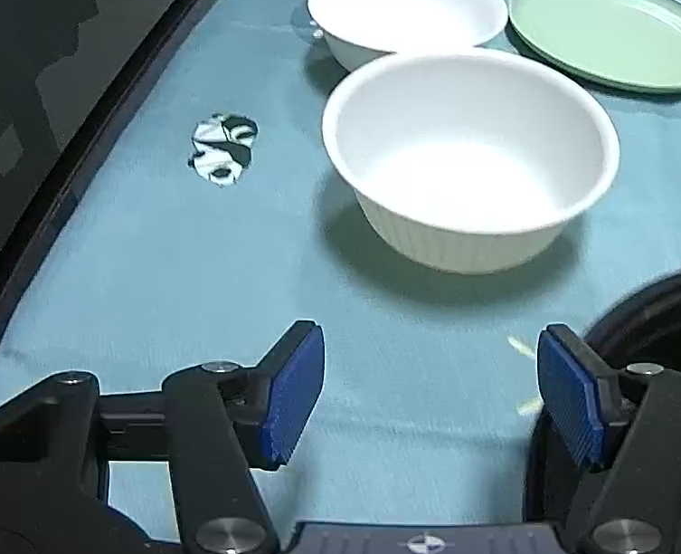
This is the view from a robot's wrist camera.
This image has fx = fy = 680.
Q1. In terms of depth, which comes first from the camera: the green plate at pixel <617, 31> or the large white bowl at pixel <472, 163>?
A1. The large white bowl, by the look of it.

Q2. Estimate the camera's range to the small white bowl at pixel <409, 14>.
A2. It's 359 millimeters away.

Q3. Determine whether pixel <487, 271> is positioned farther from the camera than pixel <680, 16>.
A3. No

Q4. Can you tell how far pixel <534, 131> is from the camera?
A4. 280 millimeters from the camera.

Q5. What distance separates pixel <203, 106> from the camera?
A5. Depth: 338 millimeters.

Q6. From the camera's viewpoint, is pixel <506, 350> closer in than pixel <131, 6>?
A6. Yes

